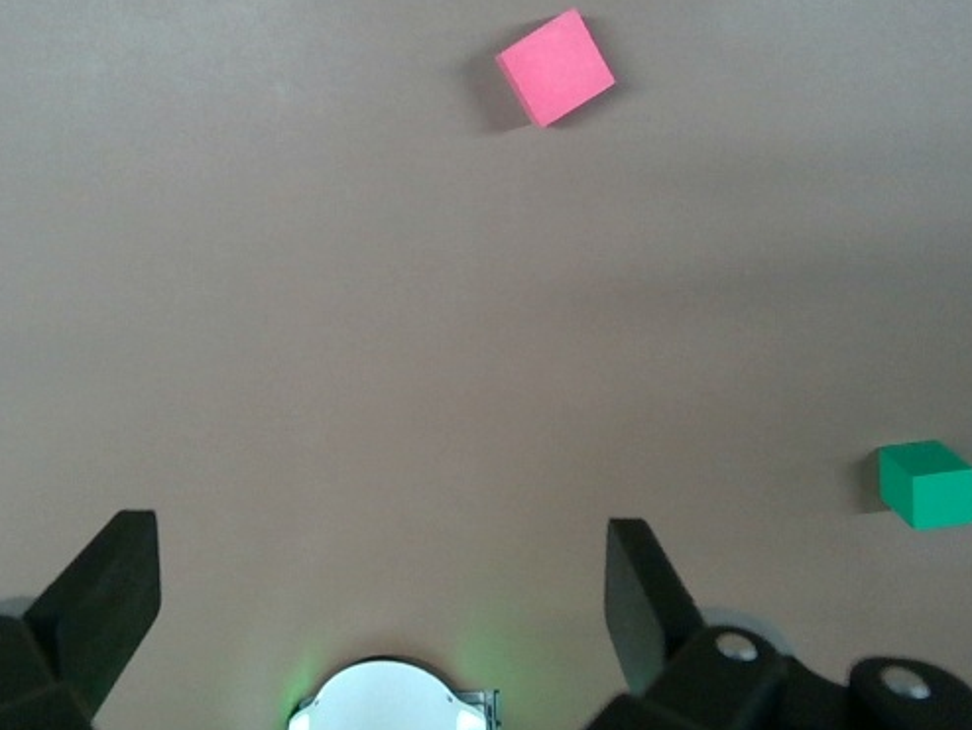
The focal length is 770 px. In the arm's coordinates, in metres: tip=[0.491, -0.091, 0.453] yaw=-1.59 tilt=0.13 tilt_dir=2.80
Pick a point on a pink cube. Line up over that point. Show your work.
Pink cube: at (553, 67)
Spot straight below the gripper: (441, 231)
Offset right in the image ~ 0.082 m
Offset up in the image ~ 0.124 m
Image right, in the arm's axes = (cos(yaw), sin(yaw)) = (cos(-1.59), sin(-1.59)) = (-0.019, -1.000)
Image up, in the arm's axes = (-sin(yaw), cos(yaw)) = (1.000, -0.019)
Move = offset right * image right + offset up * image up = 0.082 * (-0.019, -1.000) + 0.124 * (1.000, -0.019) = (0.122, -0.084) m
Goal = tip + move = (0.491, -0.091) + (0.122, -0.084) = (0.613, -0.175) m
Length of the move = sqrt(0.122**2 + (-0.084)**2) = 0.148 m
Already lined up (within 0.02 m)? 0.148 >= 0.02, so no
